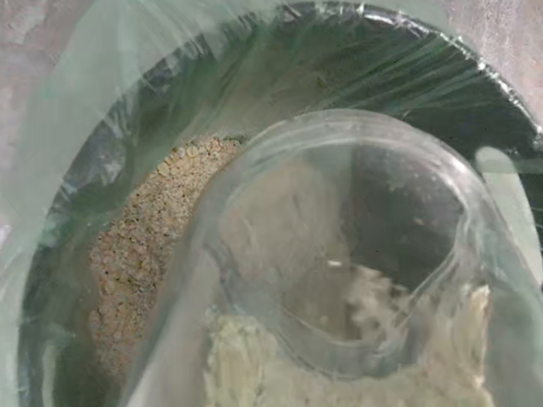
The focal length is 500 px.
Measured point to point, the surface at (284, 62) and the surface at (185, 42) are 5.9 centimeters apart.
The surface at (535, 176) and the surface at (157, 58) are 15.4 centimeters apart.
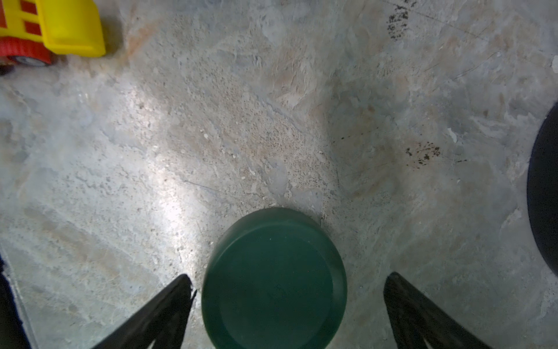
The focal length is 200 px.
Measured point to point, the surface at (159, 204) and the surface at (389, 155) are 15.2 centimeters apart.
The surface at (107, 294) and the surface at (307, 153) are 14.3 centimeters apart.
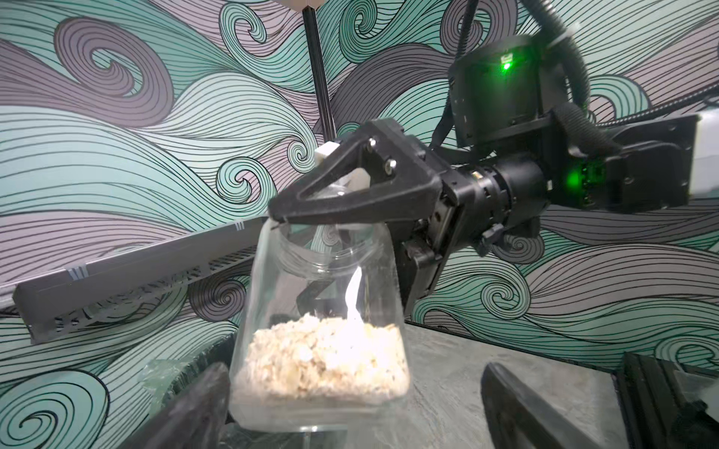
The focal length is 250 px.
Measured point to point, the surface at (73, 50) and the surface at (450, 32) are 74.3 centimeters apart.
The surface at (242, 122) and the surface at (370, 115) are 36.3 centimeters apart.
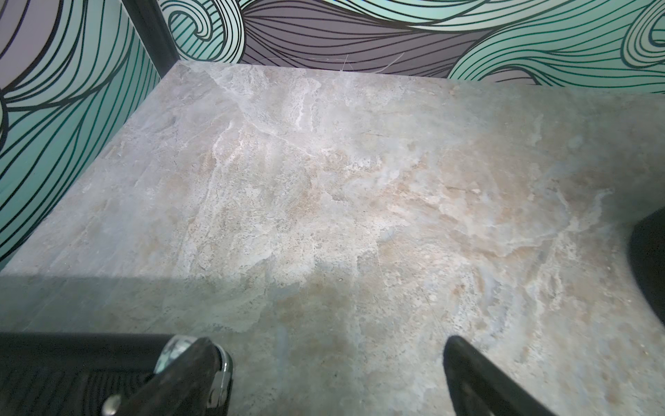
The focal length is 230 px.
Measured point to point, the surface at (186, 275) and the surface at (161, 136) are 17.0 centimeters apart.
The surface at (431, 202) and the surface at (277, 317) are 16.8 centimeters apart.
